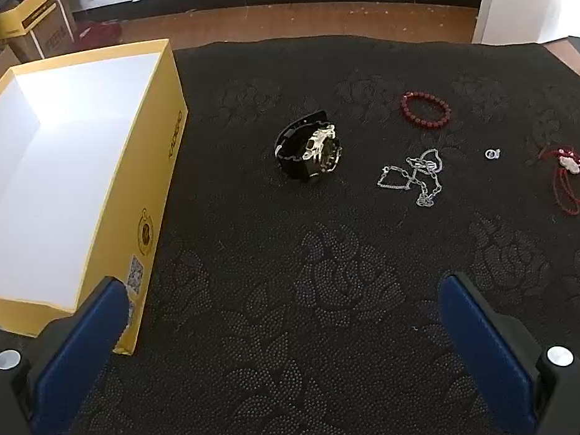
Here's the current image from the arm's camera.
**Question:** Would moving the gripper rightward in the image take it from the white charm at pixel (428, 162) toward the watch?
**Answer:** no

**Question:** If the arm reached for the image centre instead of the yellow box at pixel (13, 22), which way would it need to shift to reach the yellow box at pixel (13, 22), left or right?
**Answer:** left

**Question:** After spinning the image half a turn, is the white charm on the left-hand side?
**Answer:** yes

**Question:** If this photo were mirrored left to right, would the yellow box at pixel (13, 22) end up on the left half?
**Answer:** no

